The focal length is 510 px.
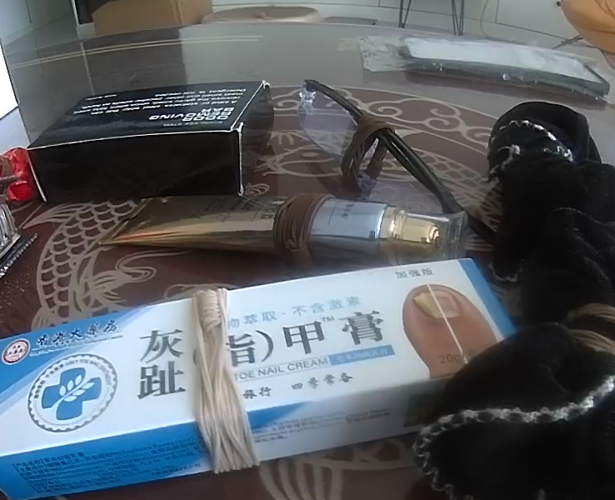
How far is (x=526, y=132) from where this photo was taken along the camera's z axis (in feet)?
0.627

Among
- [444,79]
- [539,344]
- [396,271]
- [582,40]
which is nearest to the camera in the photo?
[539,344]

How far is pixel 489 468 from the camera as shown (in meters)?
0.089

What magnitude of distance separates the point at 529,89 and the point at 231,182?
0.812 feet

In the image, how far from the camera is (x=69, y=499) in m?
0.114

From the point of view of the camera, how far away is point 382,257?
0.517ft

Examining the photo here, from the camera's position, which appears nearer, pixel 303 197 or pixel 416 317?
pixel 416 317

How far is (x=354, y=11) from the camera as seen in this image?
2.588m

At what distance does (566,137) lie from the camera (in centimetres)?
18.8

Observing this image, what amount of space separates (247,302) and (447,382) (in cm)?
5.5

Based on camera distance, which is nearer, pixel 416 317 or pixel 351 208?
pixel 416 317

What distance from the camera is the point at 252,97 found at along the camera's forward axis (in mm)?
223

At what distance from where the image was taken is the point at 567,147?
18.5cm

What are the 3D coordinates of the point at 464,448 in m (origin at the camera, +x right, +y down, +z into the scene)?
(0.031, 0.038, 0.092)

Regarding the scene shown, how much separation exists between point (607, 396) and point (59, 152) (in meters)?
0.224

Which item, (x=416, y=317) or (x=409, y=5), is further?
(x=409, y=5)

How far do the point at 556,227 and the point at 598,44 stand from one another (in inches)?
75.03

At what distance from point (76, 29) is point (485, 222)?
3907 mm

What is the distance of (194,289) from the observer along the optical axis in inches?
6.89

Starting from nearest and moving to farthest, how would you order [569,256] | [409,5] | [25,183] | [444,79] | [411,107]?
[569,256], [25,183], [411,107], [444,79], [409,5]

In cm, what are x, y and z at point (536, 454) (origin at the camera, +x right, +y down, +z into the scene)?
(4.3, 3.7, 8.4)

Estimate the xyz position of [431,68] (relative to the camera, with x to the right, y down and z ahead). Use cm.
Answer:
(8.6, -13.7, 35.2)

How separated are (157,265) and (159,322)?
0.202 ft
